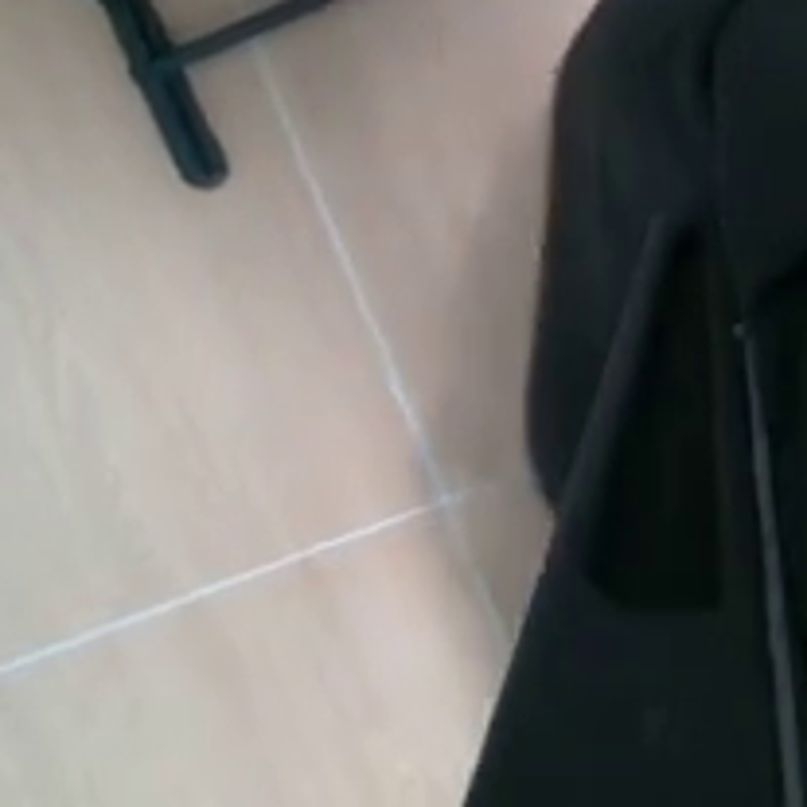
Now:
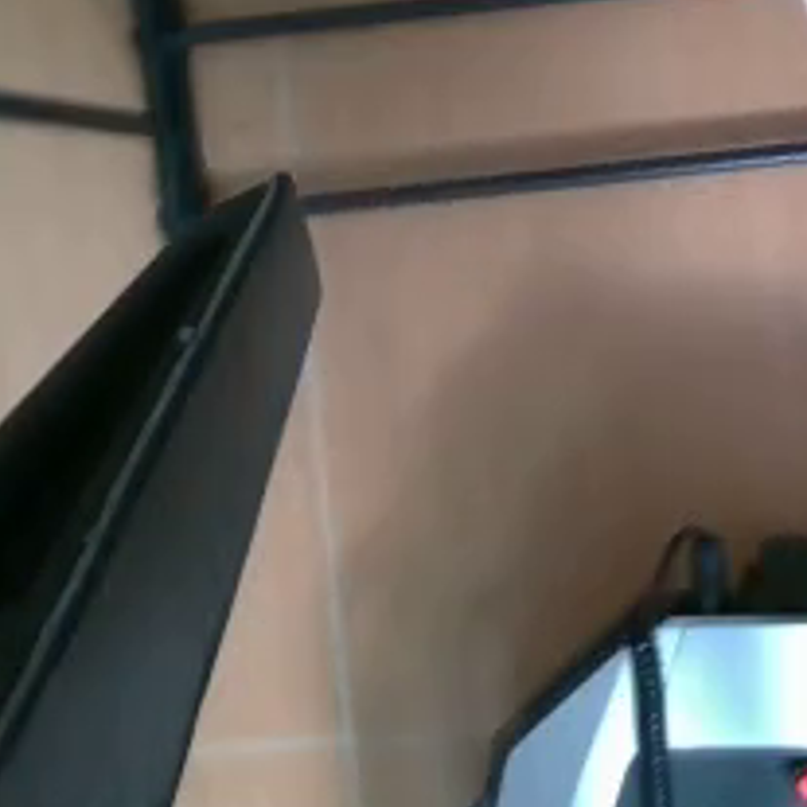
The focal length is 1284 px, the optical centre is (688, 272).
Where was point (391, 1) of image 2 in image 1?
out of view
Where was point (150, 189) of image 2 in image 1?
[114, 46]
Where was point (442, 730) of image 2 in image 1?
[523, 464]
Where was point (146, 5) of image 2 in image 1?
out of view
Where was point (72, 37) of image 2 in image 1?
out of view
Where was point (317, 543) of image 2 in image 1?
[361, 328]
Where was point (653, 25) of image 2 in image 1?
out of view
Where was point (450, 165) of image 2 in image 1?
out of view
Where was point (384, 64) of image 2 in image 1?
out of view
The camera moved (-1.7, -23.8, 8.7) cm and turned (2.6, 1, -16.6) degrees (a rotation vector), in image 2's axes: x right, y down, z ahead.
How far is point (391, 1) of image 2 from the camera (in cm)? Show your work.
In image 1: out of view, so can't triangulate
Depth by eye ≈ 117.1 cm
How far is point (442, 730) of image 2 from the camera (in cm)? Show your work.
In image 1: (523, 464)
Lens distortion: small
Corrected for the turn = (523, 464) rotated by (-2.6, -1, 16.6) degrees = (442, 465)
Parallax in y = 465 − 730 = -265 px
Pixels from centre = 465 − 272 = 193 px
Depth = (focal length × move down − pixels from centre × move ahead) / parallax = (1284 × (-23.8) − 193 × 8.7) / (-265) = (-30559.2 − 1679.1) / (-265) = -32238.3 / (-265) = 121.7 cm
